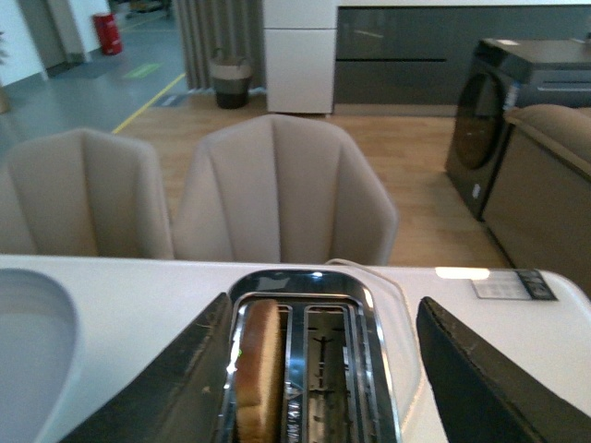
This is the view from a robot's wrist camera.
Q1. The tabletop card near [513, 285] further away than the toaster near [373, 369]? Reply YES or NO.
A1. YES.

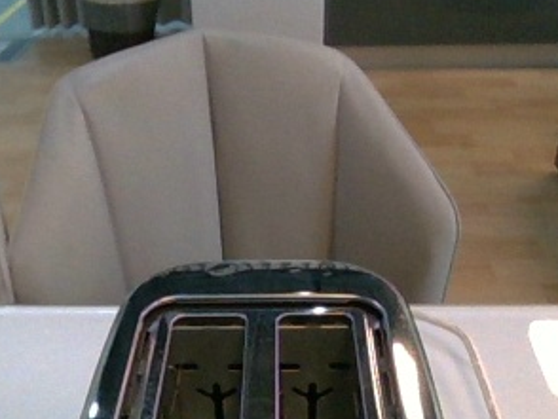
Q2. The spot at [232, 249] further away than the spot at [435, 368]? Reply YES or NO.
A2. YES.

